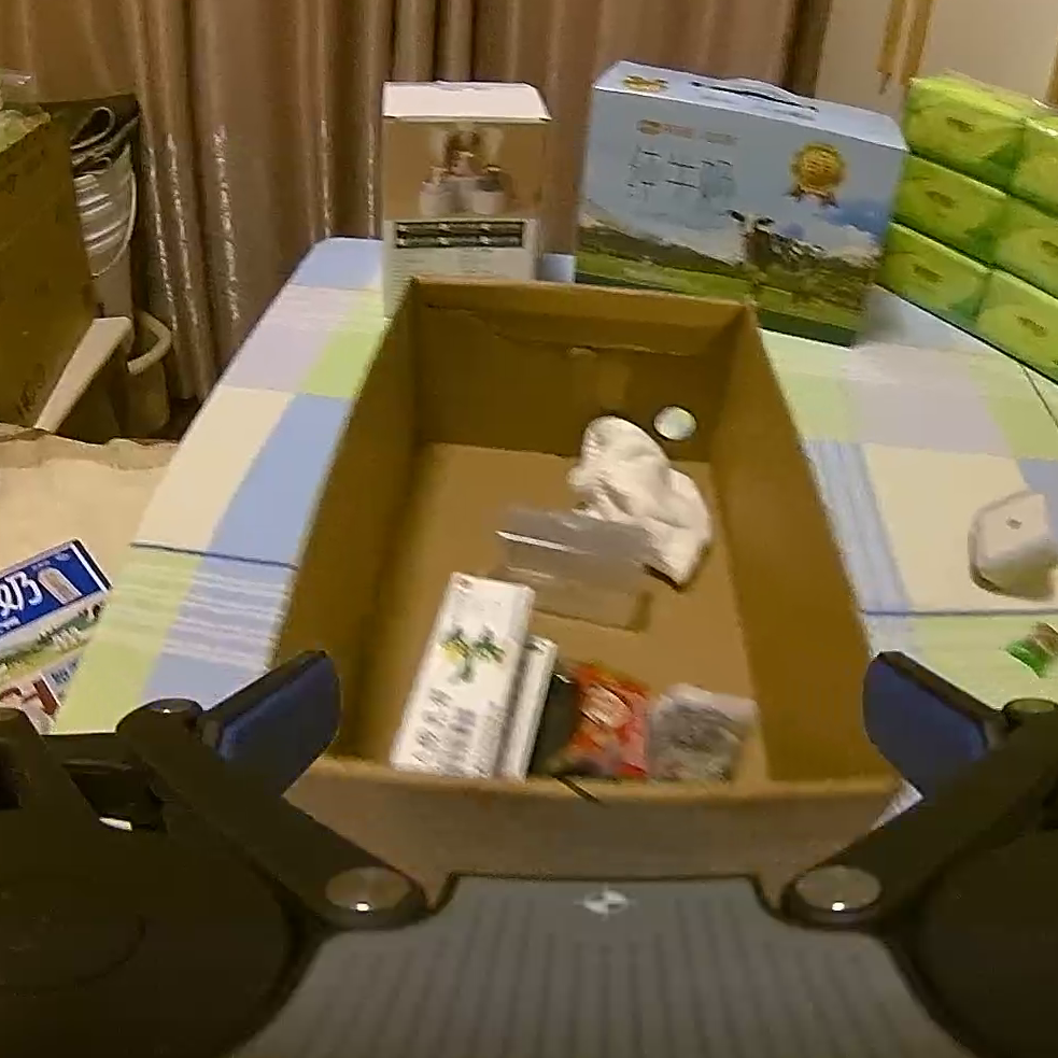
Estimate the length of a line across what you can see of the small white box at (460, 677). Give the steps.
Real size ≈ 4.2 cm
Endpoints: (421, 665), (513, 694)
Apparent size = √((513 - 421)² + (694 - 665)²) = 96 px
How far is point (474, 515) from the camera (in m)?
0.50
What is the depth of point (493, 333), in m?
0.50
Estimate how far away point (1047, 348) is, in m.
0.72
